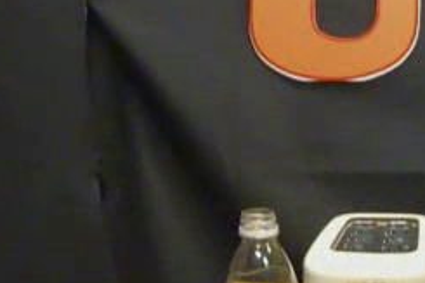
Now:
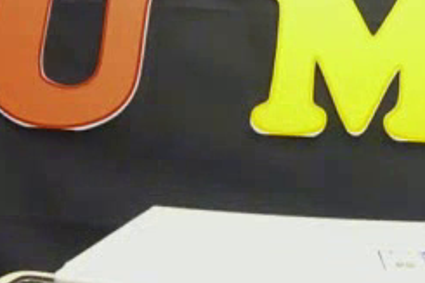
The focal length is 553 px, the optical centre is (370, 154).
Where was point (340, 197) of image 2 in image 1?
out of view
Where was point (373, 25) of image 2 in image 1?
out of view
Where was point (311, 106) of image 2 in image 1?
out of view
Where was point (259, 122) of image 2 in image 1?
out of view
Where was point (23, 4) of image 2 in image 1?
out of view
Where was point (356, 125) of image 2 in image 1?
out of view
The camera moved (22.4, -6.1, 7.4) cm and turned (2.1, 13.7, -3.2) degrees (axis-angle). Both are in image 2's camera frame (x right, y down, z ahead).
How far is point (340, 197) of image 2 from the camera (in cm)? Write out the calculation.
In image 1: out of view, so can't triangulate
Depth ~ 81.7 cm
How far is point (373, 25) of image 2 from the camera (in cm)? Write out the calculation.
In image 1: out of view, so can't triangulate
Depth ~ 82.1 cm
